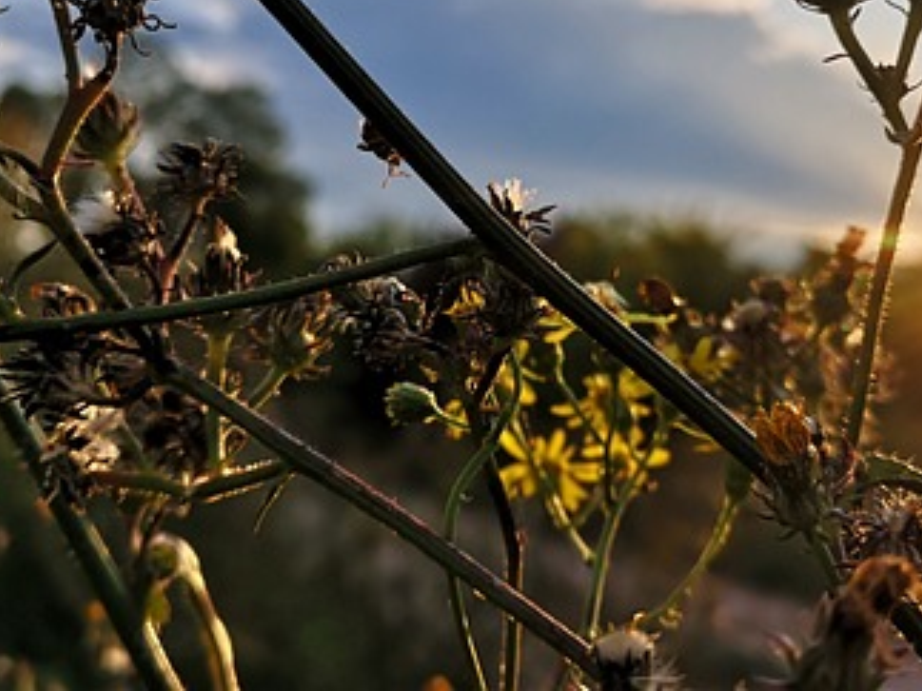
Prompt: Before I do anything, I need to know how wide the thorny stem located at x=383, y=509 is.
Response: 0.003 meters

